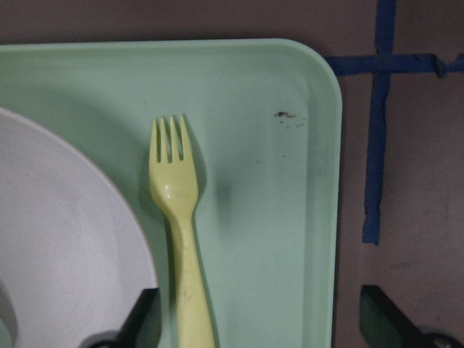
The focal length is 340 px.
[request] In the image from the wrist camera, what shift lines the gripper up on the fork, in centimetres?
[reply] left by 4.5 cm / up by 5.6 cm
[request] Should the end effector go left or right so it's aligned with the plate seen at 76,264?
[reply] left
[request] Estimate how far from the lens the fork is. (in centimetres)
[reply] 18.0 cm
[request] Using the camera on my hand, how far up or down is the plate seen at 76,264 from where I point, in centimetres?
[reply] up by 0.2 cm
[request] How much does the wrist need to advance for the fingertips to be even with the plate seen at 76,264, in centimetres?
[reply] 3.8 cm
